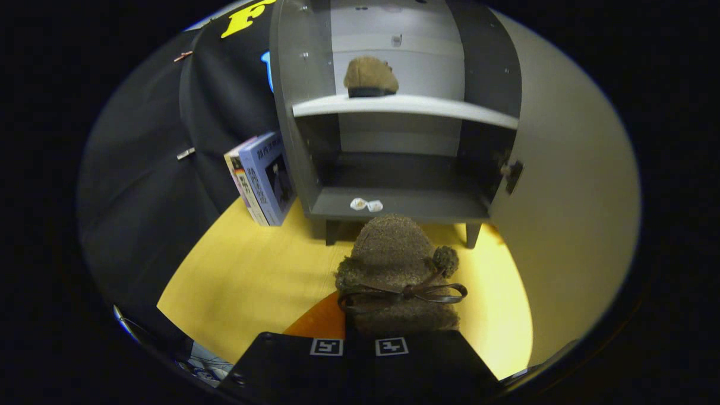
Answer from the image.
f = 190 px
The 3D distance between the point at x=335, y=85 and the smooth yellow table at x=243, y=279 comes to 0.580m.
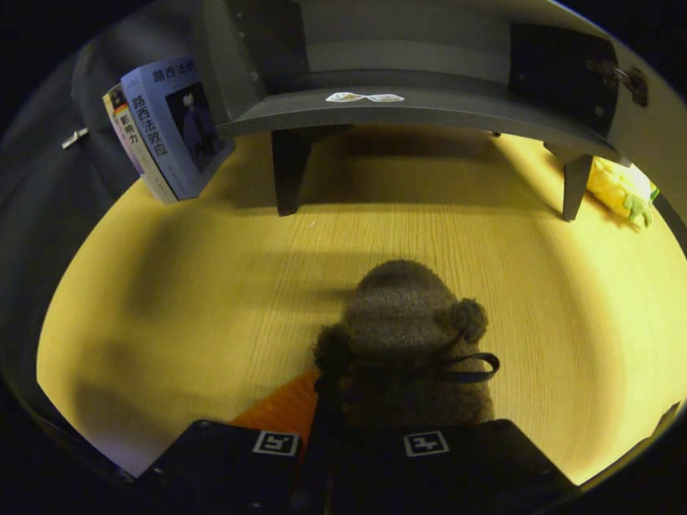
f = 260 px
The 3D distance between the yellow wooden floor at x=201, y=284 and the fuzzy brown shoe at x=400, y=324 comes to 0.184m.
